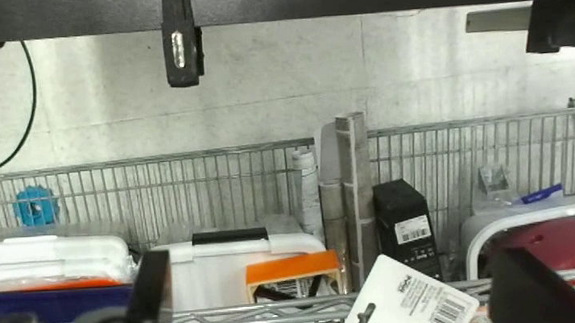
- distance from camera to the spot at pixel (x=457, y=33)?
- ~113.3 centimetres
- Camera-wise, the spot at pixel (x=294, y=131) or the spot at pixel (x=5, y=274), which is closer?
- the spot at pixel (x=5, y=274)
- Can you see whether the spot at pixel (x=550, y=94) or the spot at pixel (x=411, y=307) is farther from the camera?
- the spot at pixel (x=550, y=94)
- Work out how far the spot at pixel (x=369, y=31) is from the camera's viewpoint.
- ~111.6 centimetres
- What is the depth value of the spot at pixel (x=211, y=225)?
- ~114.1 centimetres
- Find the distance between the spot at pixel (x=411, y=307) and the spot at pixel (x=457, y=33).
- ~80.3 centimetres
